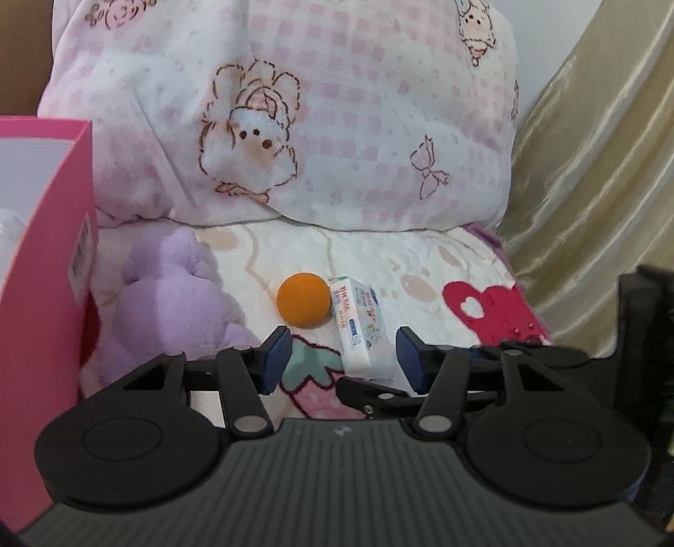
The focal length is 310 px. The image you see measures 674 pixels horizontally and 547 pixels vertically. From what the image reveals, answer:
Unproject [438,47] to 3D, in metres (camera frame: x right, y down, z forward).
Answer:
(0.114, -0.253, 0.297)

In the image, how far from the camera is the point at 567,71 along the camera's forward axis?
557 mm

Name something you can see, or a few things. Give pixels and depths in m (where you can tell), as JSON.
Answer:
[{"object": "purple plush toy", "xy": [169, 307], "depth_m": 0.159}, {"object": "white tissue pack", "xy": [356, 328], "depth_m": 0.219}, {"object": "big pink-checked pillow", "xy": [337, 126], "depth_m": 0.278}, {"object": "gold curtain", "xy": [590, 189], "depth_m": 0.578}, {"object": "orange ball", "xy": [303, 304], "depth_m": 0.221}, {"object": "open pink box", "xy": [42, 294]}]

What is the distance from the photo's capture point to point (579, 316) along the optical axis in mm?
558

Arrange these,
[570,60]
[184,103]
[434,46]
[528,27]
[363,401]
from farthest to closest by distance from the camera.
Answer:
[570,60] > [528,27] > [434,46] > [184,103] > [363,401]

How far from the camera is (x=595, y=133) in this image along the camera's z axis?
0.53 metres

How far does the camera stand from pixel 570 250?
0.62m

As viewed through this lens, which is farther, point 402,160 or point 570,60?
point 570,60

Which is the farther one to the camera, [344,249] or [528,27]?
[528,27]

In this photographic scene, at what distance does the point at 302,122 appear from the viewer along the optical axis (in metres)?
0.26

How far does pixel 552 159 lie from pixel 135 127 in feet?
2.74

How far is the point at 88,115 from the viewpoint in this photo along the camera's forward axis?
153 millimetres

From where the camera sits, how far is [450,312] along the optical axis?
32.3cm

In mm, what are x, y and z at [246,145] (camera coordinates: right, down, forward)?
(-75, -93, 233)

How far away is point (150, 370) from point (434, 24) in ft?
1.34

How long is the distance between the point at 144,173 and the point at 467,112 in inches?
14.44

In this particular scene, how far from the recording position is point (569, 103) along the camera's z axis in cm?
57.2

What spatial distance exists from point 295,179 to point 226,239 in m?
0.08
